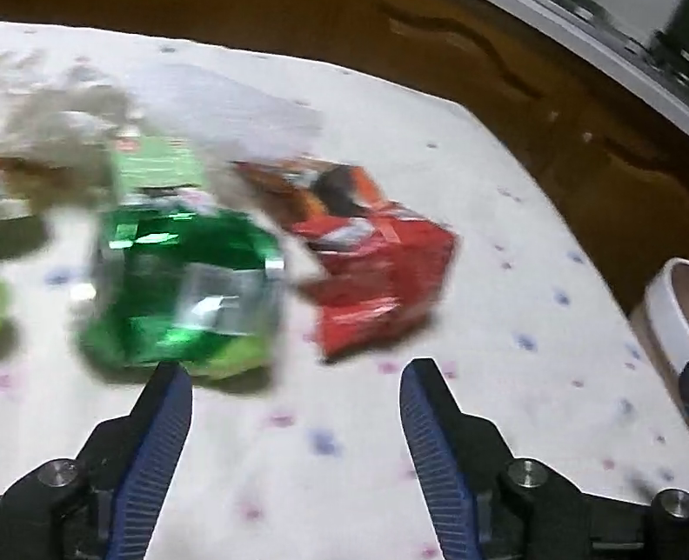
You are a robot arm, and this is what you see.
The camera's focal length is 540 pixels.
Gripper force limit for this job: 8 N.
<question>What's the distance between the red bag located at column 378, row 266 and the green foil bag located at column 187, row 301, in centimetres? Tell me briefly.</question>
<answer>Straight line: 9.0 centimeters.</answer>
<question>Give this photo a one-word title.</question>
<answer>Wrappers</answer>
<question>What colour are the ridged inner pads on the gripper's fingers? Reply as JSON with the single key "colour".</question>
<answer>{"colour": "blue"}</answer>
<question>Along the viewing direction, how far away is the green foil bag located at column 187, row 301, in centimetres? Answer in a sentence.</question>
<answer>The depth is 20.6 centimeters.</answer>
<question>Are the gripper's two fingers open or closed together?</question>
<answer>The gripper's two fingers are open, with a gap between them.</answer>
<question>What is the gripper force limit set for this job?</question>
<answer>8 N</answer>
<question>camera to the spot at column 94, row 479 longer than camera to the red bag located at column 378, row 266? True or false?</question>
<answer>false</answer>
